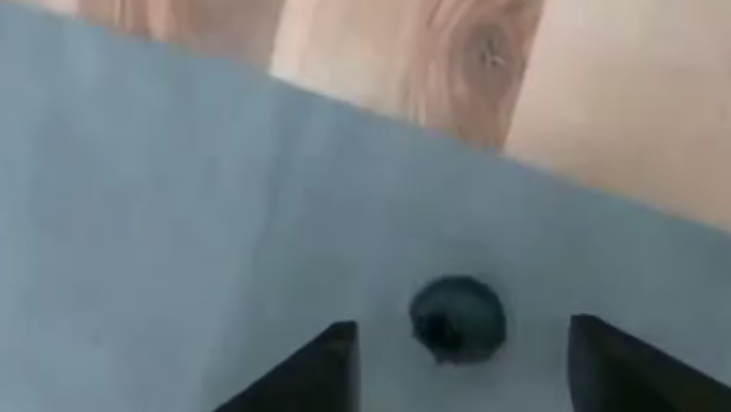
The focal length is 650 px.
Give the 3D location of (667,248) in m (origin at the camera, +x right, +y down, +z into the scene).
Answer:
(0.052, 0.007, 0.109)

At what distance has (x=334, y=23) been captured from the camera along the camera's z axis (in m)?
0.118

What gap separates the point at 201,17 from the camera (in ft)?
0.401

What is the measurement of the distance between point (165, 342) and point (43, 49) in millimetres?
60

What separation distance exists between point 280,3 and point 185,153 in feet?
0.106

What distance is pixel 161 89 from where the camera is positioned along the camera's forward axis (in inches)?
4.83

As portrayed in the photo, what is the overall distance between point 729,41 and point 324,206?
0.075 meters

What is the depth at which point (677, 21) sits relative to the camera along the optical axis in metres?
0.108

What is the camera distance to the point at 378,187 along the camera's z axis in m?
0.117

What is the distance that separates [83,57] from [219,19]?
0.027 metres

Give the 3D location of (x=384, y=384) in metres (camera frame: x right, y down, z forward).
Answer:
(0.004, 0.033, 0.118)

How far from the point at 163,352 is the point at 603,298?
0.268 ft

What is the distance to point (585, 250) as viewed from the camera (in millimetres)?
111

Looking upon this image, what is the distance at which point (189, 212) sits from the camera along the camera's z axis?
0.402 ft

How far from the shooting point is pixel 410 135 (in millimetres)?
116

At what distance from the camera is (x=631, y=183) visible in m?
0.110

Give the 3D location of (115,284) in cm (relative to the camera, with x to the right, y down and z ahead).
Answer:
(-4.7, 1.5, 12.5)

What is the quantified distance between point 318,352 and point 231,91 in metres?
0.054
